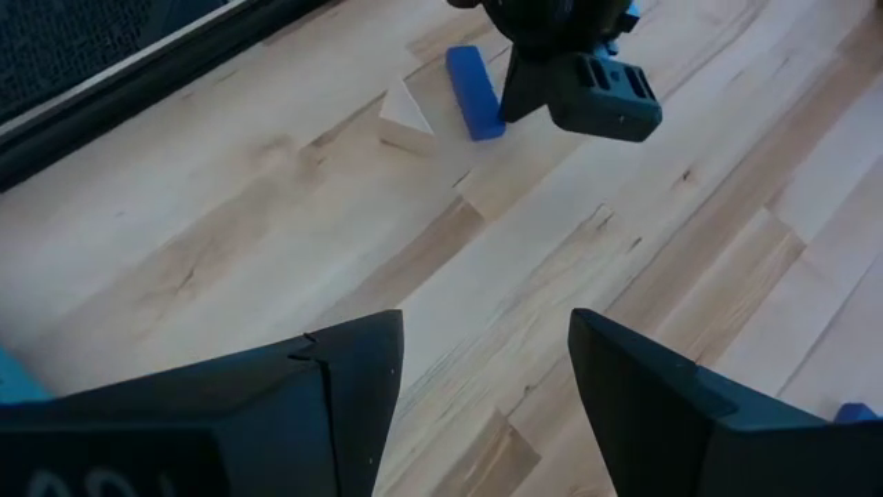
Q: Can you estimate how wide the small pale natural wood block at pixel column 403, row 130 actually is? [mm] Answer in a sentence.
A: The small pale natural wood block at pixel column 403, row 130 is approximately 34 millimetres in width.
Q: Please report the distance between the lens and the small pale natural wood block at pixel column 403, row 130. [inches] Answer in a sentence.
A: From where the picture was taken, the small pale natural wood block at pixel column 403, row 130 is about 12.3 inches away.
